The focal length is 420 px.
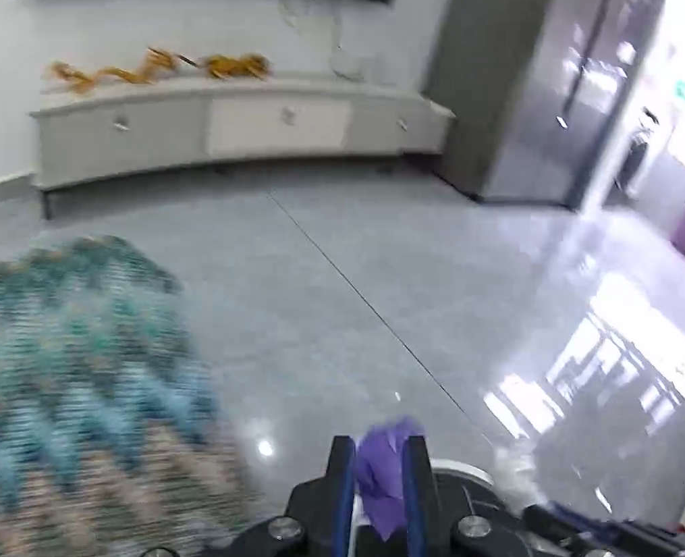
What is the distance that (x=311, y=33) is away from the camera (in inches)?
63.30

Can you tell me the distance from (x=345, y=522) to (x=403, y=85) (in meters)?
2.230

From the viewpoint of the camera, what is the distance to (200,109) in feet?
4.358

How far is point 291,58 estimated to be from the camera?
1644 mm

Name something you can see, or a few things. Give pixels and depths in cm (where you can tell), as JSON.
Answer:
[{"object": "zigzag rug", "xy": [1, 397]}, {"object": "purple wrapper", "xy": [381, 481], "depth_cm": 11.4}, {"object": "low white TV cabinet", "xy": [224, 128], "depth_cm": 142.6}]

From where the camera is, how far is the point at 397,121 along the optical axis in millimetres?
1798

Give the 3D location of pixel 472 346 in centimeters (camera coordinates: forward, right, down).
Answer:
(107.1, 35.0, 18.0)

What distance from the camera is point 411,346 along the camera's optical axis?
1027 mm

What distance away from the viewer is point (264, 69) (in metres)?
1.488

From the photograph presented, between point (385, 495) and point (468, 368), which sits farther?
point (468, 368)

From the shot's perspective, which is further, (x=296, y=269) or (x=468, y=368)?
(x=296, y=269)

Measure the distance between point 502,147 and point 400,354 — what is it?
125.9cm

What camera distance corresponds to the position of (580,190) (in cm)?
228.6

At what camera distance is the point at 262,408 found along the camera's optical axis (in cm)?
78.8

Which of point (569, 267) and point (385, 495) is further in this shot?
point (569, 267)

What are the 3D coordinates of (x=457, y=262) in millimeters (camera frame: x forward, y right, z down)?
(1431, 406, -63)

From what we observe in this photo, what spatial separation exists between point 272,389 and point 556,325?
3.156 feet

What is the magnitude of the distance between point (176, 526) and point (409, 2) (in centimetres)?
217.9
